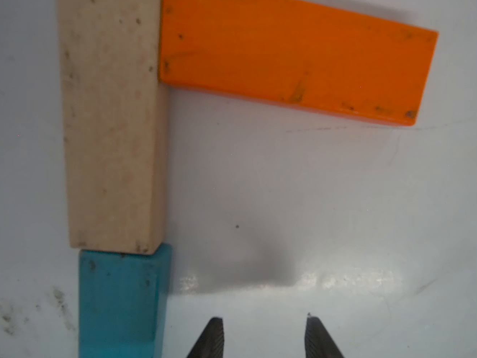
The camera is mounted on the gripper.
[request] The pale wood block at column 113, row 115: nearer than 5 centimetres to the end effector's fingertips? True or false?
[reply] False.
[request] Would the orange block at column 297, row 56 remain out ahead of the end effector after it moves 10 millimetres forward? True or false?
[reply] True.
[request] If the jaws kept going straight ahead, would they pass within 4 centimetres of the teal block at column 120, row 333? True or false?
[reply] False.
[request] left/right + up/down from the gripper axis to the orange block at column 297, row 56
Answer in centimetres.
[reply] right by 1.0, up by 9.0
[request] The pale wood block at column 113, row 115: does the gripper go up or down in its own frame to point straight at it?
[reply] up
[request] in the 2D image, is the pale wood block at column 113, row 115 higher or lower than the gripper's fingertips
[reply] Higher.
